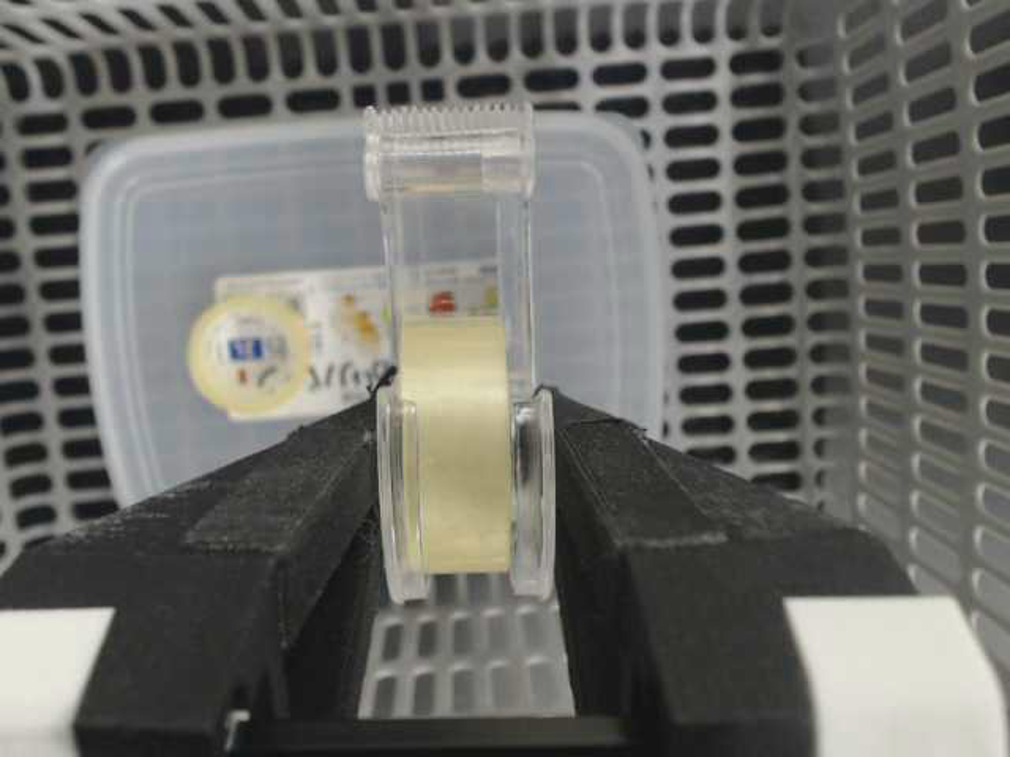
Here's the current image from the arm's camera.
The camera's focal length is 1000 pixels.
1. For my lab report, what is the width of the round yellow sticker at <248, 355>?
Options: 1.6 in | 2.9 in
1.6 in
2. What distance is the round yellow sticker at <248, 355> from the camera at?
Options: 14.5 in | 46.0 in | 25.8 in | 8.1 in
14.5 in
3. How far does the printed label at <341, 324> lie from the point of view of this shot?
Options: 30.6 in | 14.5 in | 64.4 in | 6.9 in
14.5 in
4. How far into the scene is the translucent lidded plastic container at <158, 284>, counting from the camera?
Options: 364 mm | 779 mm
364 mm
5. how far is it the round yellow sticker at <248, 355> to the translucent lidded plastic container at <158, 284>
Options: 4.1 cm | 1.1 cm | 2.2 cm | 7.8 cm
4.1 cm
